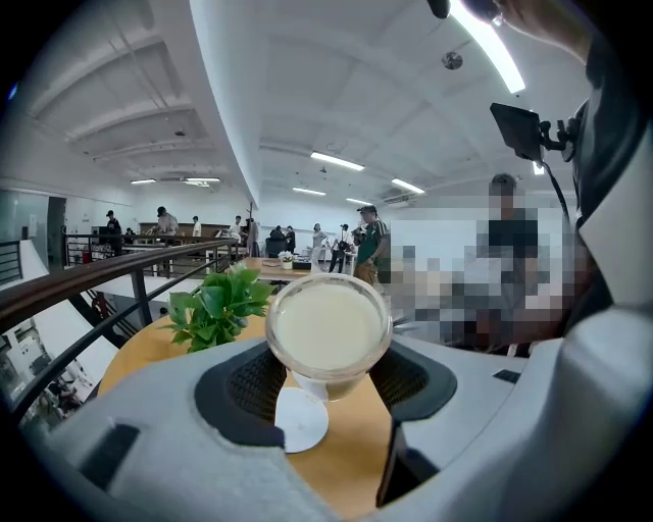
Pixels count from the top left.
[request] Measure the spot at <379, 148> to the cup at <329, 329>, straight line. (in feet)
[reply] 14.2
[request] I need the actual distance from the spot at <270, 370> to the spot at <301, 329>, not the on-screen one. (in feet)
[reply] 0.1
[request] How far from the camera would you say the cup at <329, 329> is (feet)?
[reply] 0.2
